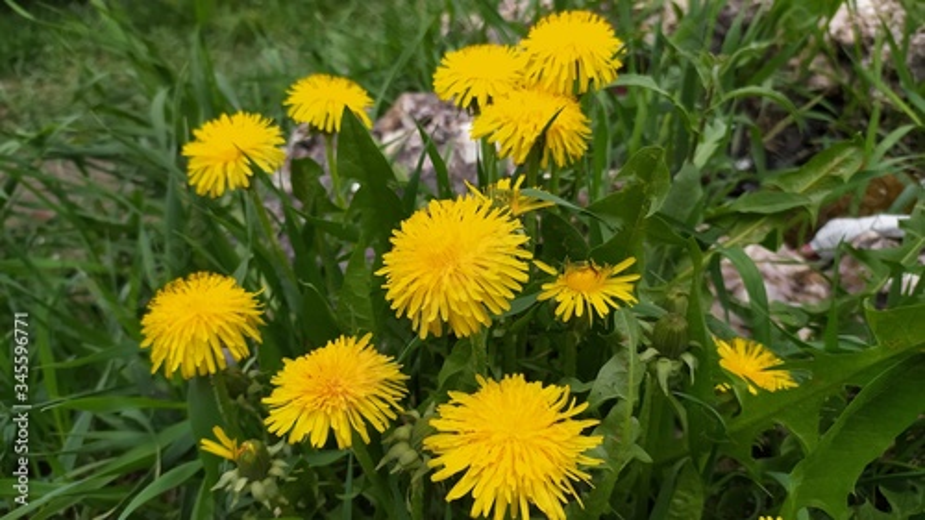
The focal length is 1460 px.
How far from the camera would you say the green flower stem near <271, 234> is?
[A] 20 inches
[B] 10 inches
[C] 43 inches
A
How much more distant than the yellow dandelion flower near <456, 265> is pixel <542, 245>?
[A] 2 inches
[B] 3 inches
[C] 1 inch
B
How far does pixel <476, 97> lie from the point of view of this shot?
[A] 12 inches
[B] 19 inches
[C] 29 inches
B
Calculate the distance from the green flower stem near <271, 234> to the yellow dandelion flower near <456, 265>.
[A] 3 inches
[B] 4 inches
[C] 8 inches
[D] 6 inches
D
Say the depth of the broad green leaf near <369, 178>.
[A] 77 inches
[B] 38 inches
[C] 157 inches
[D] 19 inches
D
